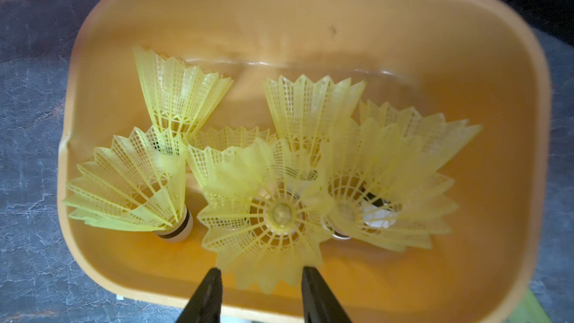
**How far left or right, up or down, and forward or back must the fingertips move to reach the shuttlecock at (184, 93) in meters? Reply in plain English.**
In gripper coordinates, the offset from the fingertips to the shuttlecock at (184, 93) is 0.048 m to the left, 0.061 m up and 0.074 m forward.

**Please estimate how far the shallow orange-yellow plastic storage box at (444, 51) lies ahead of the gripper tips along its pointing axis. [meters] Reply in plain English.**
The fingertips would draw even with the shallow orange-yellow plastic storage box at (444, 51) after a forward move of 0.083 m.

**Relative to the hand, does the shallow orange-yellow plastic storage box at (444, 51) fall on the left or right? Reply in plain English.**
To bring the tool in line with the shallow orange-yellow plastic storage box at (444, 51), nudge it right.

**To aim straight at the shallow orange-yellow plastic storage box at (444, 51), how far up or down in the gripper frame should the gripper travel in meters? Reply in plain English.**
Viewed through the wrist-mounted camera, the shallow orange-yellow plastic storage box at (444, 51) is displaced vertically from the gripper's boresight by 0.083 m up.

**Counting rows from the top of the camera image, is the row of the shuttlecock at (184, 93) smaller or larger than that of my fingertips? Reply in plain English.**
The row number is smaller for the shuttlecock at (184, 93).

